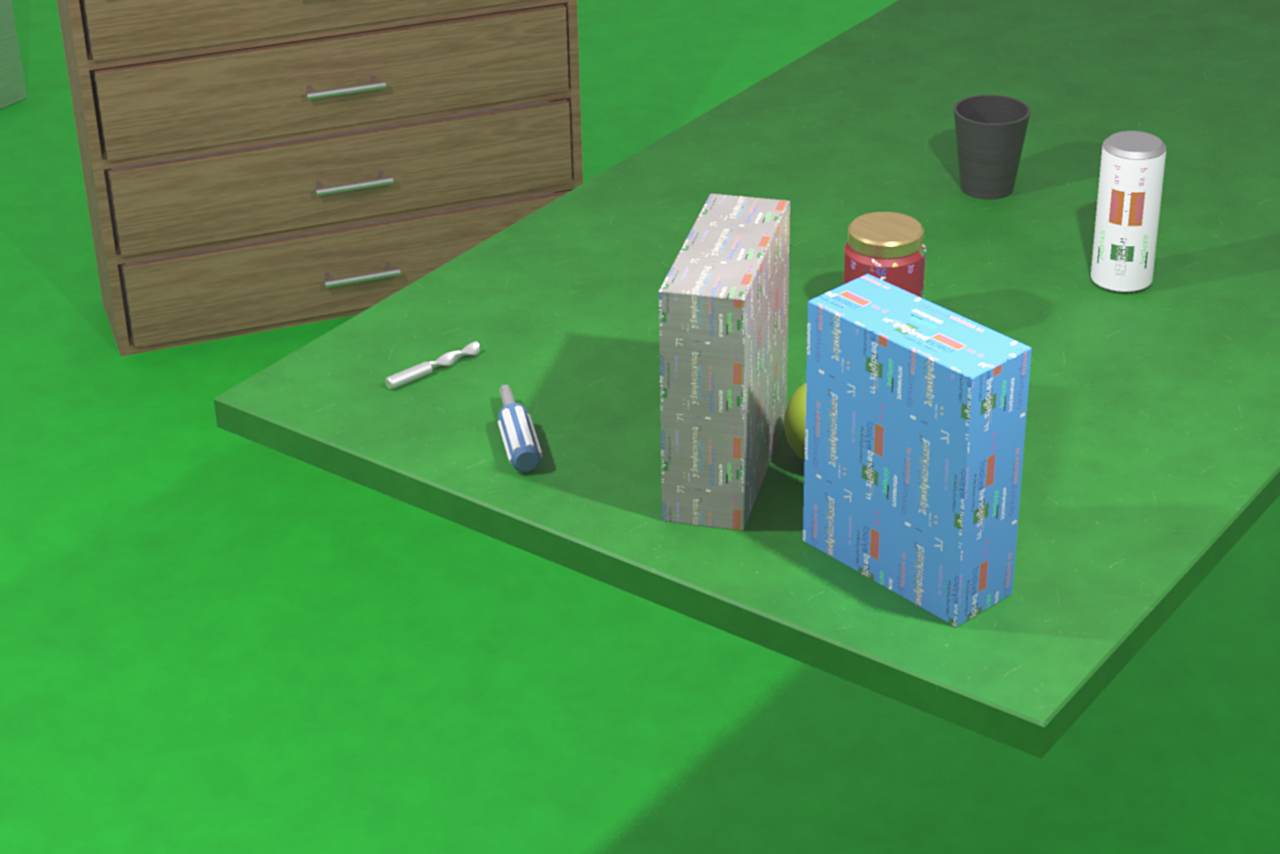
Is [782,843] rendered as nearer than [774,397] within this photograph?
No

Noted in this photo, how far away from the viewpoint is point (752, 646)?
2.83 meters

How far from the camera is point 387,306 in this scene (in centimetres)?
205.6

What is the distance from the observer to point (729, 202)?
5.825ft

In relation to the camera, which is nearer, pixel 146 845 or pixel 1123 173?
pixel 1123 173

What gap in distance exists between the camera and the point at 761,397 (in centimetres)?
175.2

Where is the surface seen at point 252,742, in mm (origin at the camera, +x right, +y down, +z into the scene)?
(-443, 360, 2690)

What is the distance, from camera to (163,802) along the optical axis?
2.60m

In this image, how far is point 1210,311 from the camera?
202.2 cm

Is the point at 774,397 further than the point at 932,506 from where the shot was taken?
Yes

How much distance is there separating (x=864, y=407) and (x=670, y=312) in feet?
0.51

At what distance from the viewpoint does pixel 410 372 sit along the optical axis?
1935mm

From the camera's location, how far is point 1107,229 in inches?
79.78

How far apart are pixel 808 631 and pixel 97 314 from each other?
2202 mm

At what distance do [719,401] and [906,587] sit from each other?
0.616 ft

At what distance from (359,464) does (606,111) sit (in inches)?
97.03

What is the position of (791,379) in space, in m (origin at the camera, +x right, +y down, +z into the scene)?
(0.124, -0.039, 1.933)
